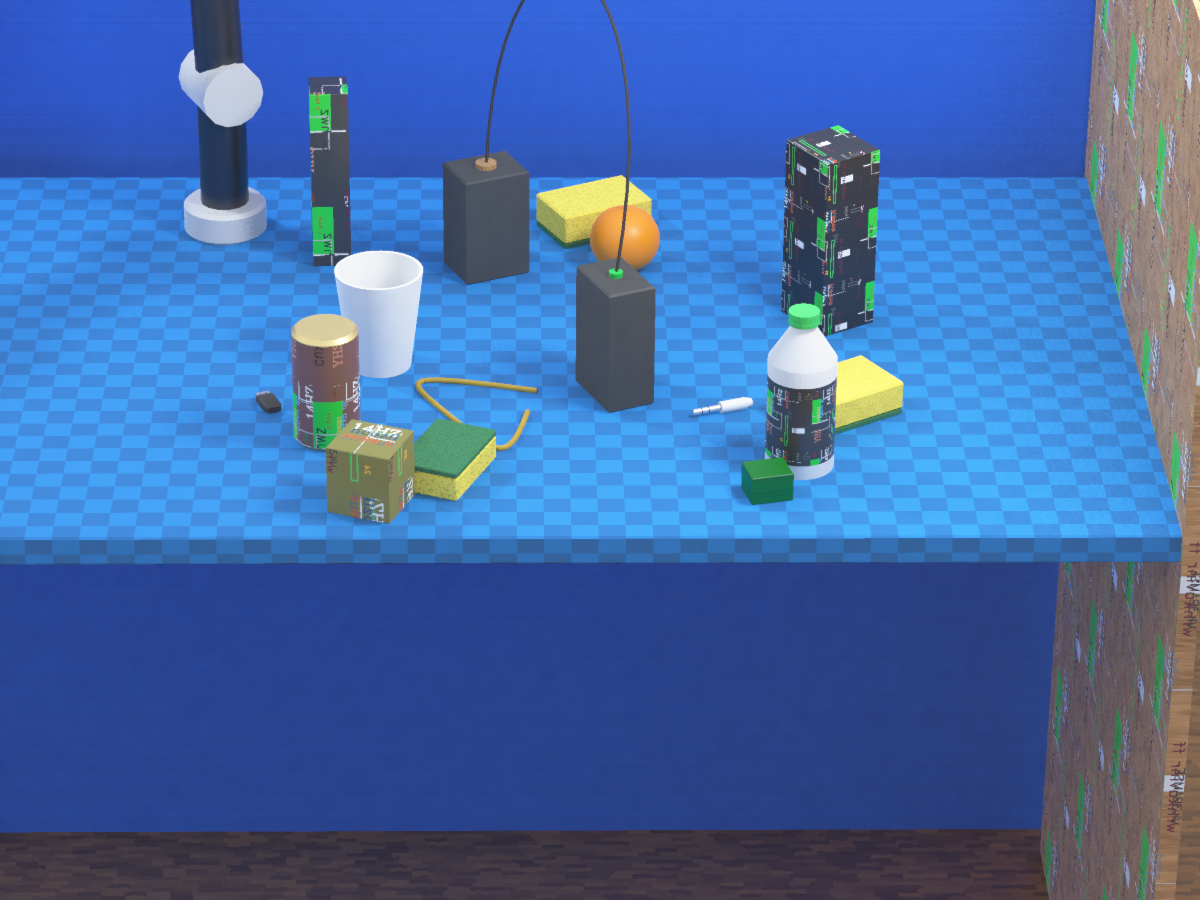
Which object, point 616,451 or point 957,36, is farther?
point 957,36

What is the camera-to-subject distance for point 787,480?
4.302 meters

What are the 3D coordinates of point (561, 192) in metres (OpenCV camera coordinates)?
(-0.042, -0.278, 4.832)

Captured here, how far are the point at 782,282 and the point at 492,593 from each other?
0.780 meters

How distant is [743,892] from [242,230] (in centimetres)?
108.2

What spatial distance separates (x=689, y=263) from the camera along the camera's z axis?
4.768 meters

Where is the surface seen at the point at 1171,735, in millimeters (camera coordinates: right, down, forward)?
(556, 278, 4355)

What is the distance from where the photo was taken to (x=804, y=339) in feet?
14.096

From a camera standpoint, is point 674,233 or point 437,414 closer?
point 437,414

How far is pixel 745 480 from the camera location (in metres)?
4.316

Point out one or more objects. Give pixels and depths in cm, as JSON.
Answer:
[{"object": "block", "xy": [767, 481], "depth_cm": 429.6}, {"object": "sponge", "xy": [583, 208], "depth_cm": 479.7}]

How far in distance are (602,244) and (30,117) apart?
2.308ft

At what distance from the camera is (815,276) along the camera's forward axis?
15.081 feet

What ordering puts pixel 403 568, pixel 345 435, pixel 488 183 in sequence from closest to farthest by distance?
pixel 345 435 < pixel 488 183 < pixel 403 568

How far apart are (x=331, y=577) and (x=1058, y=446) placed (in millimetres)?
1155

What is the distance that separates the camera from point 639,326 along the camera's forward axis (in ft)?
14.553

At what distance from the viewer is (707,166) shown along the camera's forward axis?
16.464 ft

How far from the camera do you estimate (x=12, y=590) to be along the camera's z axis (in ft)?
17.269
